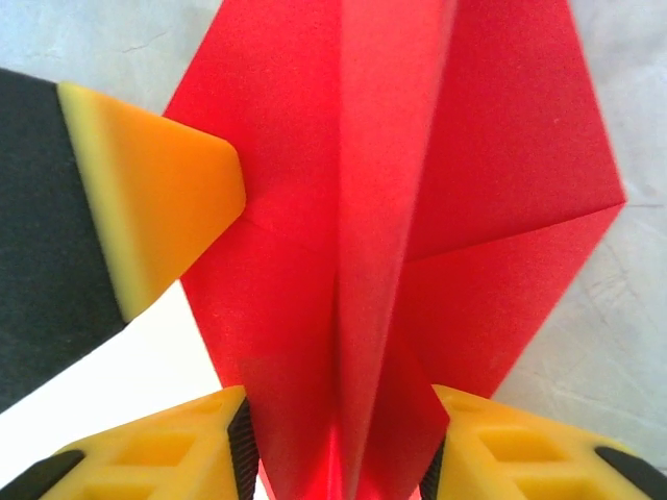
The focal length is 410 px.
### How far sideways must you move the gripper to be aligned with the red paper at <434, 190>?
Right by 2.0 cm.

### Looking down the gripper's axis, how far ahead of the tips is the red paper at <434, 190>?
1.2 cm.

